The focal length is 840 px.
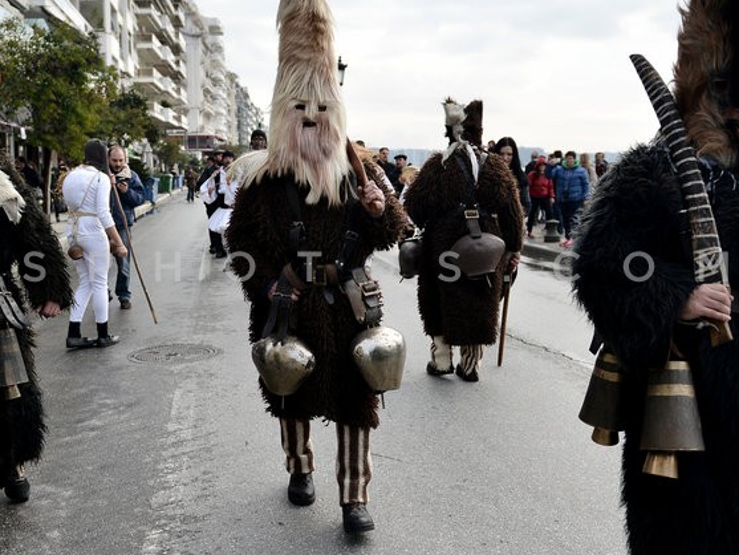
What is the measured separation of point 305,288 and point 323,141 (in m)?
0.70

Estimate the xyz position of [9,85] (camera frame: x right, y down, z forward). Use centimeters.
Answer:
(-903, -482, 2038)

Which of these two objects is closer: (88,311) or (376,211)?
(376,211)

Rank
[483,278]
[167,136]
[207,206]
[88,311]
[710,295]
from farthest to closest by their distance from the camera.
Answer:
[167,136] → [207,206] → [88,311] → [483,278] → [710,295]

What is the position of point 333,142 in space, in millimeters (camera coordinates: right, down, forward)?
(-172, -638, 3954)

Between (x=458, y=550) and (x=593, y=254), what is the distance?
1.68 metres

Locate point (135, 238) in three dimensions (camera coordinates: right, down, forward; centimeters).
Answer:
(-613, -103, 2157)

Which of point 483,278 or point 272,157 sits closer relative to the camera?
point 272,157

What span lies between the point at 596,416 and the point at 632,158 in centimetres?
87

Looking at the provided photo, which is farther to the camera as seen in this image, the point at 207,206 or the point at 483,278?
the point at 207,206

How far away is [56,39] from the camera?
69.7 feet

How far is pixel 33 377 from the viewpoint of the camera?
432 centimetres

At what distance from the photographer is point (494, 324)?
22.1 feet

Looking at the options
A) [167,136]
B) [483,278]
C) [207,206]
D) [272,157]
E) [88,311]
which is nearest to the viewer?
[272,157]

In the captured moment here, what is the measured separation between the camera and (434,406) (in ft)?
20.0

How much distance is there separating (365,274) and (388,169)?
1834 centimetres

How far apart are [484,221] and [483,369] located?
1354mm

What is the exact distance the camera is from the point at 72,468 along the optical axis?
4.83 metres

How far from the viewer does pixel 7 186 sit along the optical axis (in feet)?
13.3

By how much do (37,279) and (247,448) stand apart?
1.67 metres

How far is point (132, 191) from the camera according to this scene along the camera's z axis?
12128mm

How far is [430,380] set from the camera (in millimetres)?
6860

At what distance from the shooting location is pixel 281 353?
3.80 metres
